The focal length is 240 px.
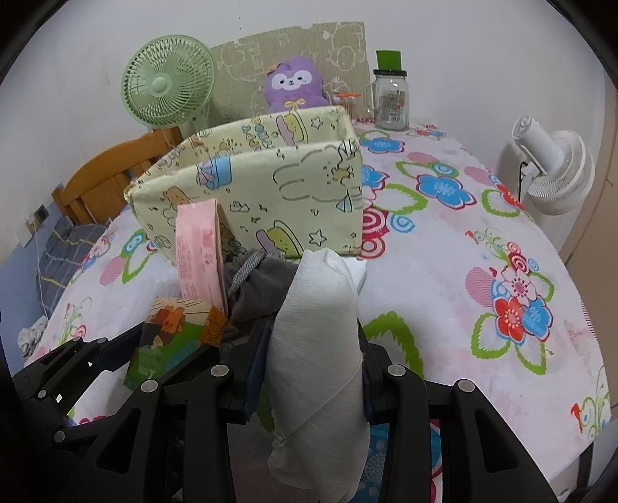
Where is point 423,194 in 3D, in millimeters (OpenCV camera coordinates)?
(136, -83, 246)

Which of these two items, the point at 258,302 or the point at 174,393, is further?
the point at 258,302

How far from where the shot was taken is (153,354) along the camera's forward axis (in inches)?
4.36

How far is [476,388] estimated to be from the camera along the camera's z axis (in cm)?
5.9

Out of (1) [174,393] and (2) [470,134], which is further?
(2) [470,134]

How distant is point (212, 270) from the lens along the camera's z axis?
0.16 meters

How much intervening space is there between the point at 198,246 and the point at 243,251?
4.7 centimetres

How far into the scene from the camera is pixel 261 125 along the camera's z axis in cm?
24.6

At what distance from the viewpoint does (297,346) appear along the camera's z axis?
8.1 centimetres

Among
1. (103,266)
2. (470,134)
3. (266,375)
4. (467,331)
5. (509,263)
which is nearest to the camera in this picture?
(266,375)

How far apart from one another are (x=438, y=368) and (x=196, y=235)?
0.608 feet

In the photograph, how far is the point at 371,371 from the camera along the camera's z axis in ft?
0.25

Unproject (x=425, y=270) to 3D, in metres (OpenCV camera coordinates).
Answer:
(0.095, 0.004, 0.175)

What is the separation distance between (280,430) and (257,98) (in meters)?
0.68

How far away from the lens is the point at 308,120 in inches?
9.37

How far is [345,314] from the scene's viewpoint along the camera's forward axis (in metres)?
0.08

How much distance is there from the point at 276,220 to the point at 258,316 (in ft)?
0.23
